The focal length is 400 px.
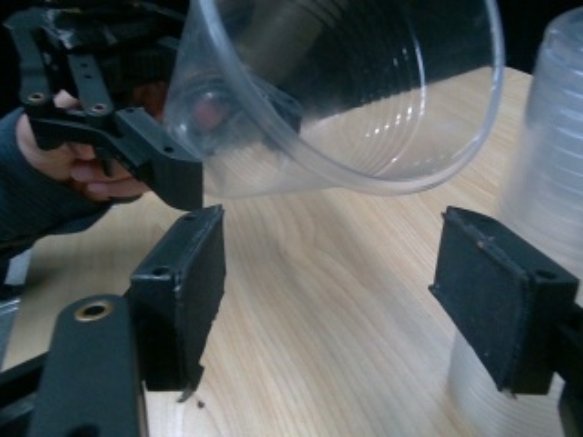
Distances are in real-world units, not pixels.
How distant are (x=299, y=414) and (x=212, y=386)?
0.06 metres

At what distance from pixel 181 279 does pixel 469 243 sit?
0.06 meters

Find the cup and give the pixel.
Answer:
[345, 91]

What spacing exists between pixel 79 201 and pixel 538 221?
236 millimetres

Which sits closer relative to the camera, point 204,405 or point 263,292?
point 204,405

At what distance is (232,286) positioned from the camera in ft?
0.99

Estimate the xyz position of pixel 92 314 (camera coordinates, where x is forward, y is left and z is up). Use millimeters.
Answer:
(67, 34, -16)

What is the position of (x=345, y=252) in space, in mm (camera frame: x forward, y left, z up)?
(310, -42, -26)

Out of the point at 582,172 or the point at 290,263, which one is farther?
the point at 290,263

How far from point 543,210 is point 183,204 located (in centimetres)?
11.6

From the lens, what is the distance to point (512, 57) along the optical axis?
1259mm

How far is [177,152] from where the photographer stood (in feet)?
0.43

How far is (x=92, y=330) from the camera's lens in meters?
0.06

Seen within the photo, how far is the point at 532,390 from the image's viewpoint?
0.07 meters

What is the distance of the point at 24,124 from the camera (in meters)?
0.21

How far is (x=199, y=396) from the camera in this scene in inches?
9.32

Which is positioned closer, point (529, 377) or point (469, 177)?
point (529, 377)

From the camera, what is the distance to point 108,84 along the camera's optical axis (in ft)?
0.61
